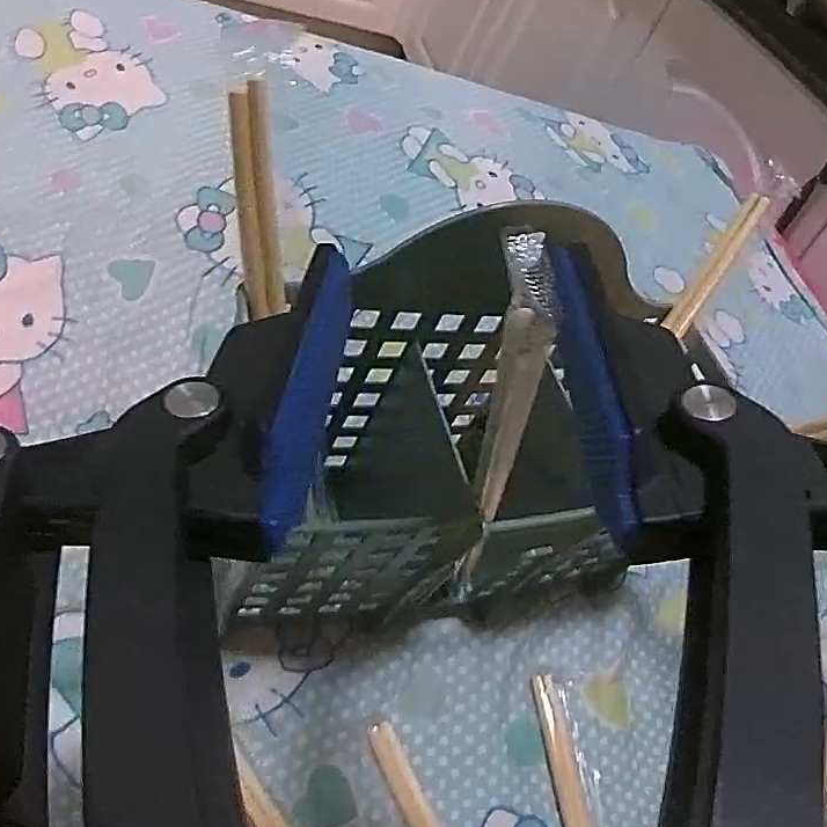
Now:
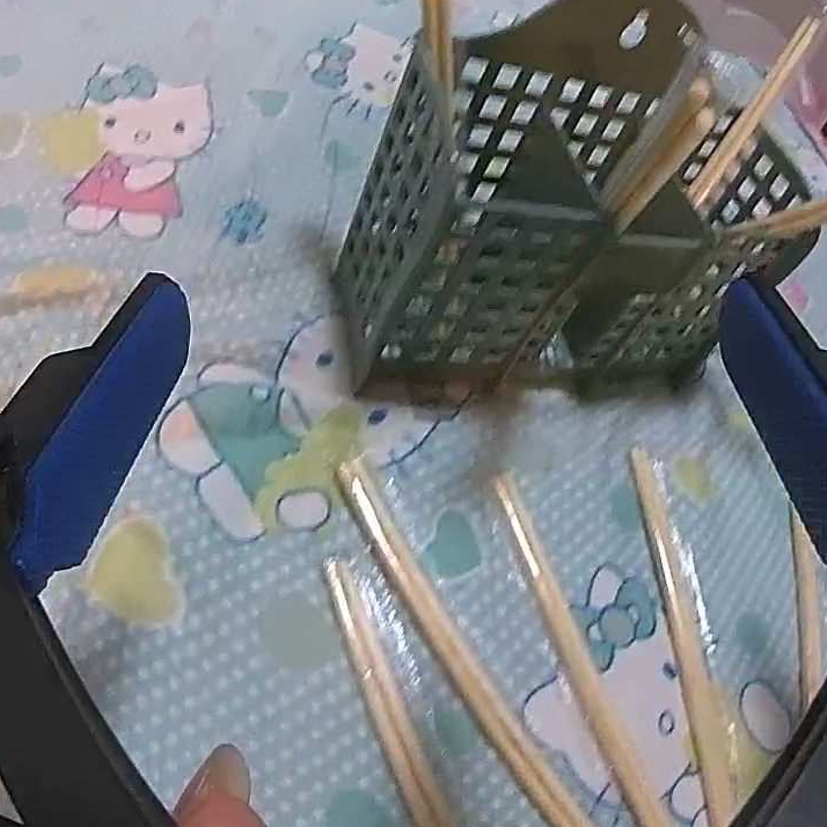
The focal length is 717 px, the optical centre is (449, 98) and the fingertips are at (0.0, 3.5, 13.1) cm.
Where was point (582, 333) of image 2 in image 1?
[471, 573]
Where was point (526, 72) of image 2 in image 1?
[388, 313]
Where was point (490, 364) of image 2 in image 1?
[367, 609]
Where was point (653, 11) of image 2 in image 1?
[541, 227]
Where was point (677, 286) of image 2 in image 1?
[575, 539]
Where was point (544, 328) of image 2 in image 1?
[420, 586]
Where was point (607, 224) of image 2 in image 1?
[470, 521]
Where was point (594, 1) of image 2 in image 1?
[464, 233]
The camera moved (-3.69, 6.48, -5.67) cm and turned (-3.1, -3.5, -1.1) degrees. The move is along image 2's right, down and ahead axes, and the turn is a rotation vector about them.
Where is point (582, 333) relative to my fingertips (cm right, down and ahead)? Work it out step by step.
Match in image 1: (471, 573)
Lens distortion: too large to triangulate
Depth ~ 28.7 cm
Right of the camera ~ 5.6 cm
Down from the camera ~ 9.9 cm
From the fingertips = (right, down, depth) - fingertips = (5.6, 9.9, 28.7) - (0.0, 3.5, 13.1) = (5.6, 6.4, 15.6) cm
If I closed now, would that point be between the fingertips? no
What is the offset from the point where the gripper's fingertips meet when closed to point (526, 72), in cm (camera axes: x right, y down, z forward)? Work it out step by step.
Match in image 1: (388, 313)
Lens distortion: small
Corrected for the turn = (388, 313) rotated by (3.1, 3.5, 1.1) degrees = (429, 270)
Shift in y = 270 - 72 = 198 px
Pixels from centre = 270 - 98 = 172 px
Depth = (focal length * move down - pixels from centre * move ahead) / shift = (717 * 6.48 - 172 * (-5.67)) / 198 = (4646.16 - (-975.24)) / 198 = 5621.4 / 198 = 28.4 cm
Right of the camera = (x - centre x) * depth / focal length = (526 - 449) * 28.4 / 717 = 3.0 cm
Down from the camera = (y - centre y) * depth / focal length = (72 - 98) * 28.4 / 717 = -1.0 cm
From the fingertips = (right, down, depth) - fingertips = (3.0, -1.0, 28.4) - (0.0, 3.5, 13.1) = (3.0, -4.5, 15.3) cm
If I closed now, would that point be between the fingertips? no
